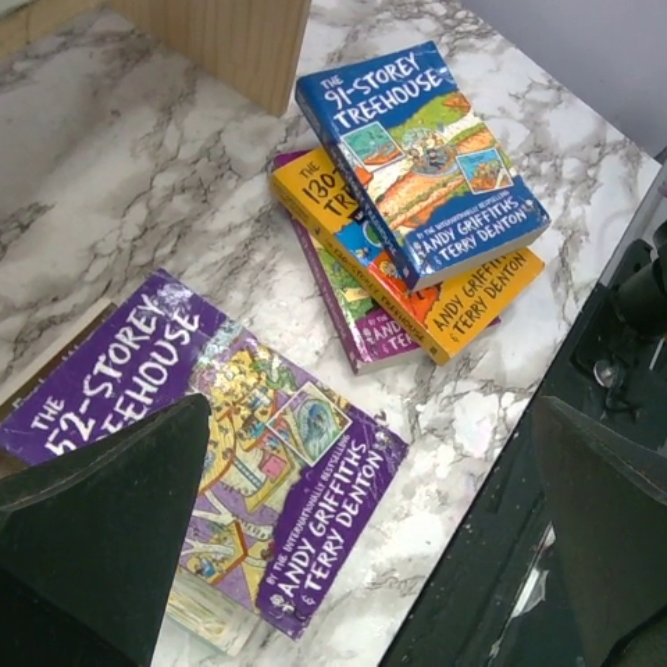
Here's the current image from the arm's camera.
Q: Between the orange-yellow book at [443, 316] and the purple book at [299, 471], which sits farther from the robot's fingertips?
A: The orange-yellow book.
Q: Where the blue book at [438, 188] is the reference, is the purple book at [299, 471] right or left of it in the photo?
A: Left.
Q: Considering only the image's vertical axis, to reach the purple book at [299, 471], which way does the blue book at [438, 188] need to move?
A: Down.
